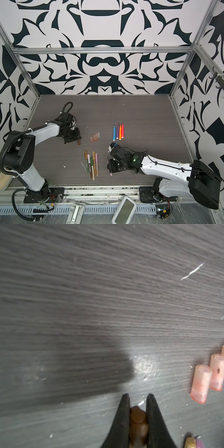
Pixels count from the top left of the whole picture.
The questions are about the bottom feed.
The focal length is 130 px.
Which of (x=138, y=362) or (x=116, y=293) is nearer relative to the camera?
(x=116, y=293)

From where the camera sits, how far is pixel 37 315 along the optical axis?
3.08 inches

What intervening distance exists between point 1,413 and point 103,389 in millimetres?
60

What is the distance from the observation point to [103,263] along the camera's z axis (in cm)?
7.5

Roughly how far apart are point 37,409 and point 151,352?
3.46 inches

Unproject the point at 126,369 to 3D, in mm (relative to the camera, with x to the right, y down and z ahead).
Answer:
(13, 26, 102)

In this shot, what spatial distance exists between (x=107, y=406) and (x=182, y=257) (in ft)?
0.409

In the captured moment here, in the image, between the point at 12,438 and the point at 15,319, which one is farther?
the point at 12,438

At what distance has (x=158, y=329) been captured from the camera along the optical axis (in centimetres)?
9.6

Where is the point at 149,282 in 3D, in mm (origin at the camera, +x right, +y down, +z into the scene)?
(27, -35, 83)

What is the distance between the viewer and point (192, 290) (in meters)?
0.091

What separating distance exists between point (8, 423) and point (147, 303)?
0.116 metres

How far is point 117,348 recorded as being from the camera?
9.4 centimetres

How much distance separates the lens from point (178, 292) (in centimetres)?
8.9

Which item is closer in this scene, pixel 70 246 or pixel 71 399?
pixel 70 246

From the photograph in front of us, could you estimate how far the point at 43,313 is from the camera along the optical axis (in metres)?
0.079

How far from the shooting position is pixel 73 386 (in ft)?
0.318
